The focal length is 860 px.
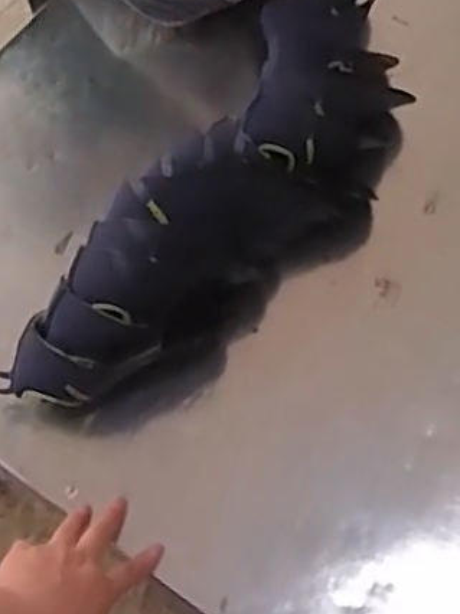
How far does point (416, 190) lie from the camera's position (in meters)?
0.862

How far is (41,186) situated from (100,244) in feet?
0.623

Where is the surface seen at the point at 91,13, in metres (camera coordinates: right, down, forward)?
(-0.162, -0.343, 0.975)

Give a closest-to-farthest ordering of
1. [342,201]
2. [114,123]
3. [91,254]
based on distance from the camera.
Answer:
[91,254], [342,201], [114,123]

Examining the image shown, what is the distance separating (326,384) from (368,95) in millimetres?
286

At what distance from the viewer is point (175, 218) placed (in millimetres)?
717

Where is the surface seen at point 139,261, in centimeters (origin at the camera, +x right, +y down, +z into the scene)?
(-7.4, -3.8, 70.3)

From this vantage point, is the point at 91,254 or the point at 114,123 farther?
the point at 114,123

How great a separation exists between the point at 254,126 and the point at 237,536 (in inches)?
13.98

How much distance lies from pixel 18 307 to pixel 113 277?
0.152 meters

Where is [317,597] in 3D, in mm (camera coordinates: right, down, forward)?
(68, 223, 706)

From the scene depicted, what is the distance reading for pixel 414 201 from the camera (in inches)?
33.70

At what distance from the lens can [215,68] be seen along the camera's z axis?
0.963 metres

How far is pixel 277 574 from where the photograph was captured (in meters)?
0.715

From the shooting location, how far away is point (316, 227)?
80.5 centimetres

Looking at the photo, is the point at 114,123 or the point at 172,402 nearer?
the point at 172,402

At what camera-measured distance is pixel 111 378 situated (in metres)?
0.726

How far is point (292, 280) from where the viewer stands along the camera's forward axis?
839 mm

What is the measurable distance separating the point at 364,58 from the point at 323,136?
0.117m

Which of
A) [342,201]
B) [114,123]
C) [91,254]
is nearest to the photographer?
[91,254]

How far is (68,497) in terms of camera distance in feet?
2.397

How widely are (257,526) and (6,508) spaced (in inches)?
32.91

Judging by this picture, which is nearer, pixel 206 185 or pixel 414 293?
pixel 206 185
